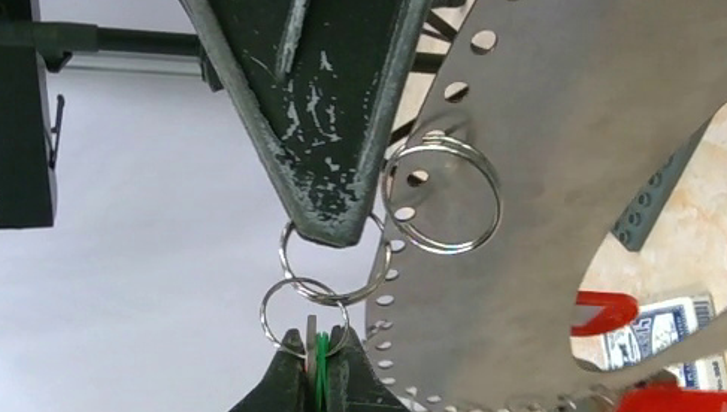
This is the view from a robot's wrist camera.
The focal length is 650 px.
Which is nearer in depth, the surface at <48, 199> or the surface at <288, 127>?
The surface at <288, 127>
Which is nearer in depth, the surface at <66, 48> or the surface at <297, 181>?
The surface at <297, 181>
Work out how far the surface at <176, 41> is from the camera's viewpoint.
54.7 centimeters
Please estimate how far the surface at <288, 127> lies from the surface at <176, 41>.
45.9 centimeters
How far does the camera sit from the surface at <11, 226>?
61.6 centimeters
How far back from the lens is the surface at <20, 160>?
58.4 centimeters
